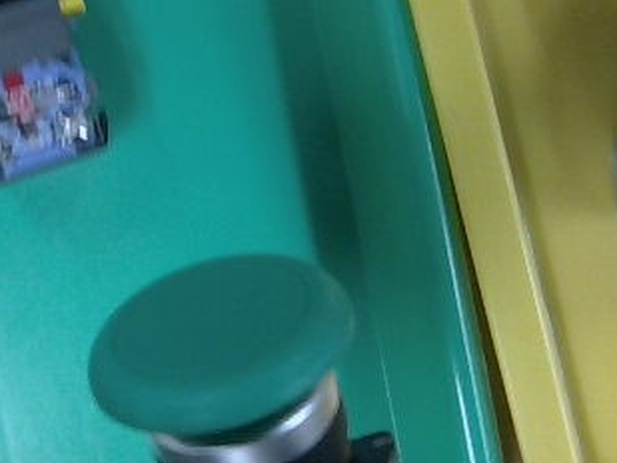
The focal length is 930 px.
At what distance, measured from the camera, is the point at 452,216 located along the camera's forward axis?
238 mm

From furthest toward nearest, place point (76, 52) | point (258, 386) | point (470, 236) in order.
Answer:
point (470, 236) > point (76, 52) > point (258, 386)

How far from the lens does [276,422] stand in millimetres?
131

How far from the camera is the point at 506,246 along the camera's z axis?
0.781 ft

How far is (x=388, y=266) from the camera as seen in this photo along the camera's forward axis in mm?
252

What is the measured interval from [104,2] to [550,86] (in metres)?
0.13

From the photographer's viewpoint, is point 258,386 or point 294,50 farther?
point 294,50

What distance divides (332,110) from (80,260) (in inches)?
3.15

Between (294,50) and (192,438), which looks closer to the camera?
(192,438)

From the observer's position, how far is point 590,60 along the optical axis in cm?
26.8

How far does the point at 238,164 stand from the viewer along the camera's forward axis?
253 millimetres

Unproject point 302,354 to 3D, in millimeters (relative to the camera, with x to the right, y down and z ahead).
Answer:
(-1, 17, 133)

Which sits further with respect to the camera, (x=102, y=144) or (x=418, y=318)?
(x=418, y=318)

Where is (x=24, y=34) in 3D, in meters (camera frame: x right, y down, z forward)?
(-0.066, -0.046, 0.212)

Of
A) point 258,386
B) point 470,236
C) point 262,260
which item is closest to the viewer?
point 258,386

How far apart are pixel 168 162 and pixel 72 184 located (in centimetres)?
2.7

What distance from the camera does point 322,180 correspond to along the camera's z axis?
0.844 feet

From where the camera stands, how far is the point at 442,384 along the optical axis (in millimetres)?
246

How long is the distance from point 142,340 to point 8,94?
97mm

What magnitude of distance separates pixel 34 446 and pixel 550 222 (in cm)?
15.6

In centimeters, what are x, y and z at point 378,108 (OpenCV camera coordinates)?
(1.8, -3.2, 24.4)

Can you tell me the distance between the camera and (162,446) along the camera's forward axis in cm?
13.4

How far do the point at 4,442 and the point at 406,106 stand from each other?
0.14 metres
